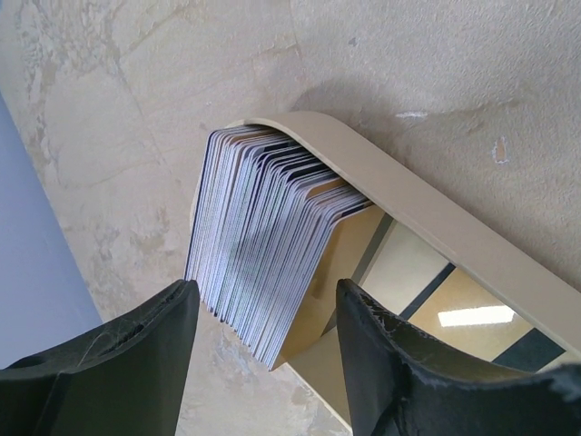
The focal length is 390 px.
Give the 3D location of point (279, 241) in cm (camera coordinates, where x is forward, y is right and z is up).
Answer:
(13.9, -0.4, -0.8)

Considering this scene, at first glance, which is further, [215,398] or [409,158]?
[215,398]

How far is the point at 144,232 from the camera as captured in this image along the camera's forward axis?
0.31 m

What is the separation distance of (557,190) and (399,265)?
0.07 m

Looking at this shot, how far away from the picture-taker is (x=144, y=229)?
0.31 metres

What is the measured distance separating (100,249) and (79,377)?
346mm

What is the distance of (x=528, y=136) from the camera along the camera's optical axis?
0.442 feet

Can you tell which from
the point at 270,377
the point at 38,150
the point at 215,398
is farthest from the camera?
the point at 38,150

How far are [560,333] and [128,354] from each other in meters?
0.11

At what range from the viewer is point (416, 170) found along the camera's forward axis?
0.533 feet

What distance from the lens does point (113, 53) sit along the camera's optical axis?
264 mm

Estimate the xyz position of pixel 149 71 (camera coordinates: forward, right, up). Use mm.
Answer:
(246, -90, 93)

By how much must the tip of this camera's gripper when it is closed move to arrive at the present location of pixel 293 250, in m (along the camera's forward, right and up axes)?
(-0.011, 0.010, 0.015)

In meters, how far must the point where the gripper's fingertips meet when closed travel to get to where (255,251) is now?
0.01

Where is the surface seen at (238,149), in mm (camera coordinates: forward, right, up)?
(138, -19, 24)

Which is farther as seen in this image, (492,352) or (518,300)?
(492,352)

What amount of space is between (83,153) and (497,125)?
32.0cm

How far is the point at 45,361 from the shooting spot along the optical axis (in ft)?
0.23

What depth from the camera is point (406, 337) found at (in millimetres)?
88

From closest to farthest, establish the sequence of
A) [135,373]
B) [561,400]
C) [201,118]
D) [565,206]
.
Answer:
[561,400]
[135,373]
[565,206]
[201,118]

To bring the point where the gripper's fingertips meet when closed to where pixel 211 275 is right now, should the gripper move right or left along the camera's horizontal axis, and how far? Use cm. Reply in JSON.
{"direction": "left", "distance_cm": 2.5}

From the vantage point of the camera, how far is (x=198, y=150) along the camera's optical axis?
0.24 meters

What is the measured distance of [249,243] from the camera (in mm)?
149

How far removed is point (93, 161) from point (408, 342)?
319 mm

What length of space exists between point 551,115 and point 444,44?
4.4 centimetres

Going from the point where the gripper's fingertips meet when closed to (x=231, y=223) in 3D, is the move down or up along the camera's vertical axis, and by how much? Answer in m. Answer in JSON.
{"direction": "up", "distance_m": 0.024}

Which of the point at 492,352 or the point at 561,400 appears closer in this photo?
the point at 561,400
